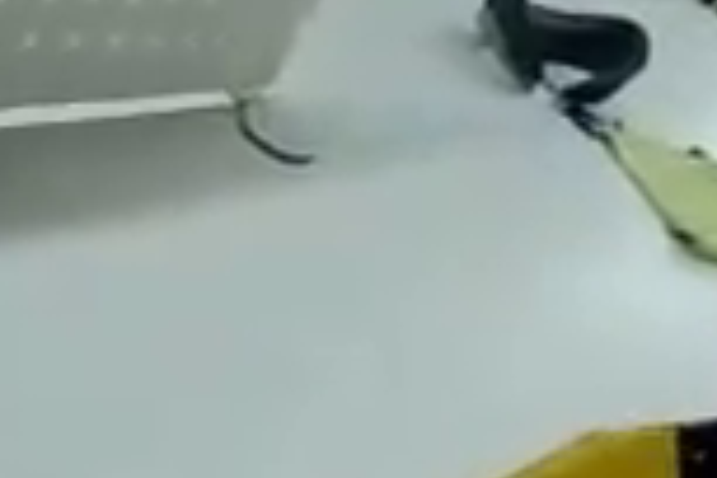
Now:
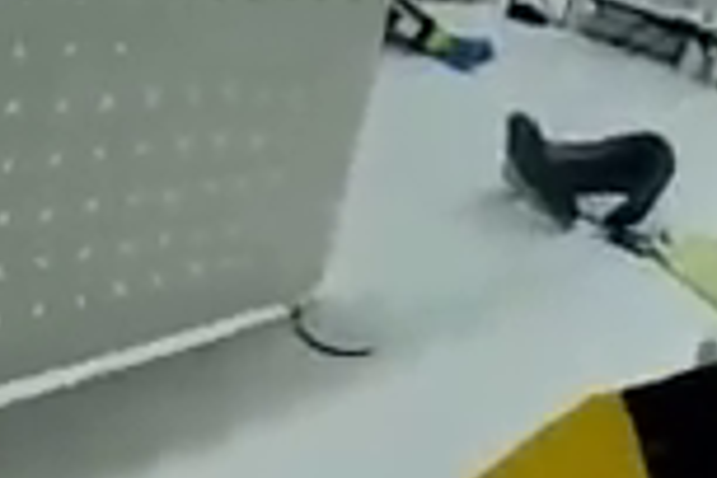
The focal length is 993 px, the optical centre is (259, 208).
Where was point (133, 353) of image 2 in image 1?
[70, 110]
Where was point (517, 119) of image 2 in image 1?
out of view
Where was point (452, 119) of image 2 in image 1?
out of view
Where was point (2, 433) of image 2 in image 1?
out of view
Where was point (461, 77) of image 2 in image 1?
out of view
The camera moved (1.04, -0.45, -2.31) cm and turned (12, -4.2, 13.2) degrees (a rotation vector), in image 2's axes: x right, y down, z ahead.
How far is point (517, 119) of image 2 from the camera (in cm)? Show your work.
In image 1: out of view, so can't triangulate
Depth ≈ 87.6 cm
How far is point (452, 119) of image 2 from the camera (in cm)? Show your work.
In image 1: out of view, so can't triangulate
Depth ≈ 114.7 cm
